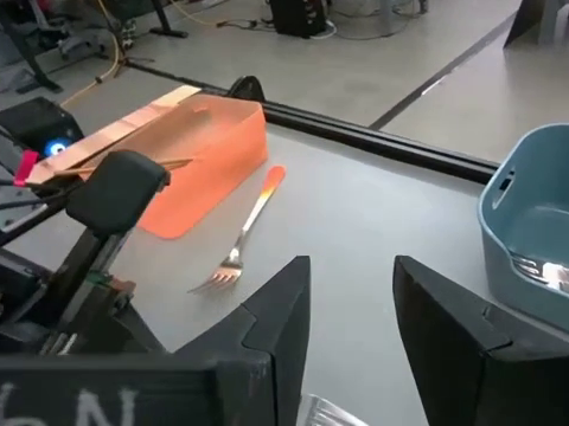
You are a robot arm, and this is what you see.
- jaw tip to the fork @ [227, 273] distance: 26.2 centimeters
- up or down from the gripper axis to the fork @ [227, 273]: down
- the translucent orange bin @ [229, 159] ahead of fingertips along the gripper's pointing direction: 32.5 centimeters
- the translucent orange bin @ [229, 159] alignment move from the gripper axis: 11.6 centimeters to the left, 4.3 centimeters down
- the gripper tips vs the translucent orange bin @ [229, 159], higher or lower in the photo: lower
